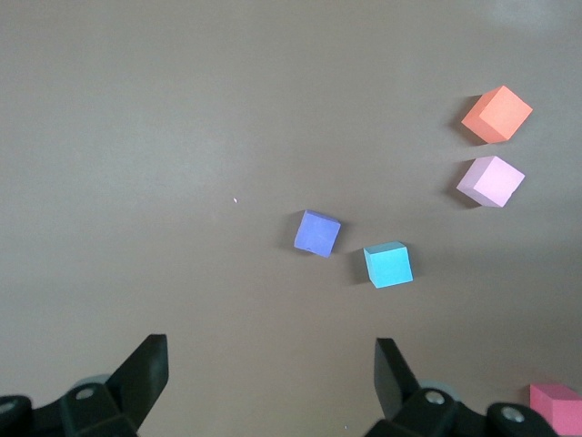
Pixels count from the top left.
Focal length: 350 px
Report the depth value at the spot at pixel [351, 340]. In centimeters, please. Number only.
65.3
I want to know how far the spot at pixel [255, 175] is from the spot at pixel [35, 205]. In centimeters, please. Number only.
40.1
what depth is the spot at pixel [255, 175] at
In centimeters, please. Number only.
62.1
